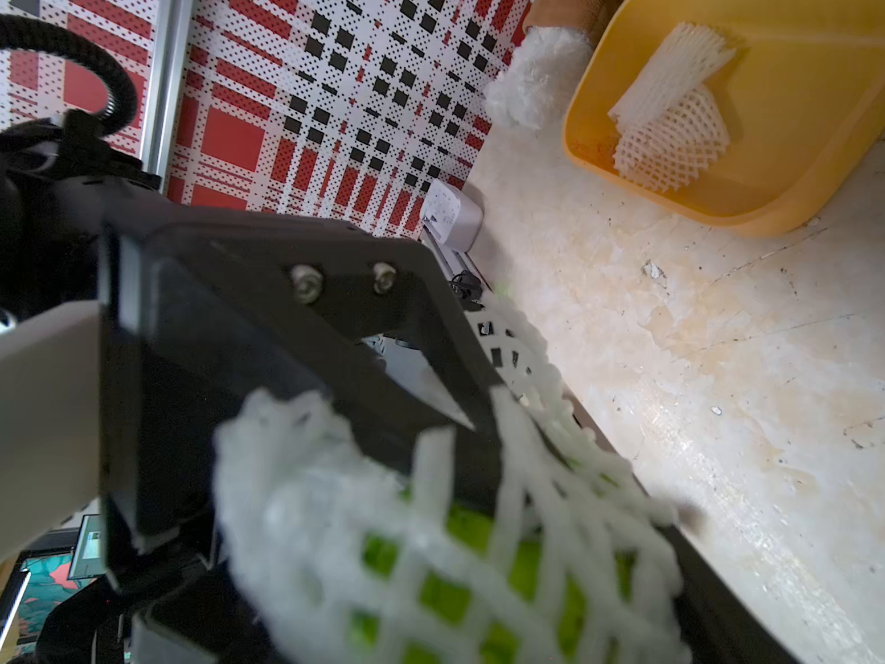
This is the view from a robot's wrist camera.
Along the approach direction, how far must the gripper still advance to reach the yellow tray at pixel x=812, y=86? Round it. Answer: It's 26 centimeters.
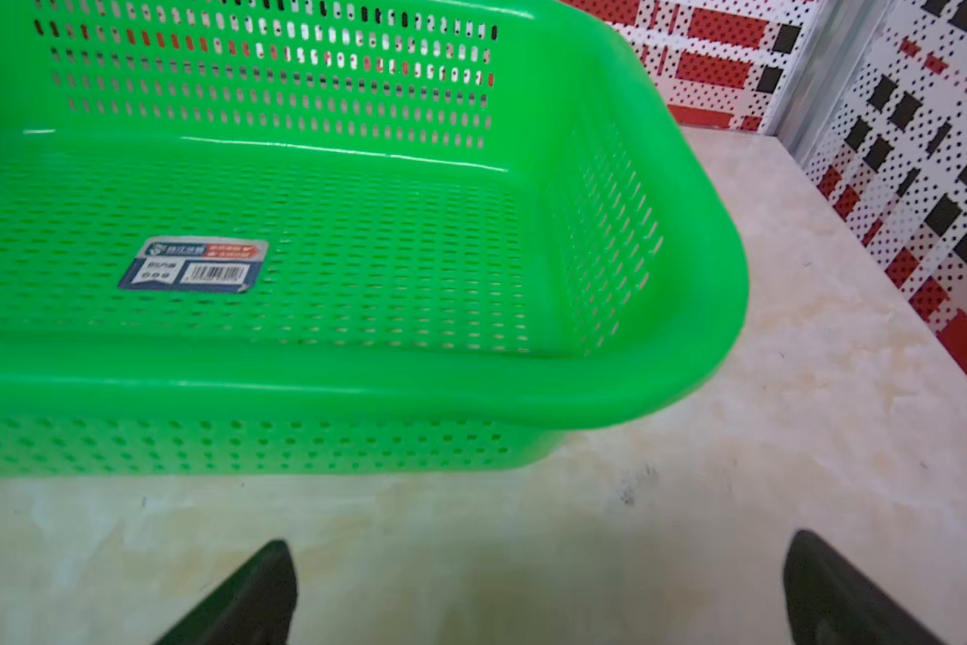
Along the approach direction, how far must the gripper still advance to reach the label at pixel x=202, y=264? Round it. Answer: It's 15 centimeters.
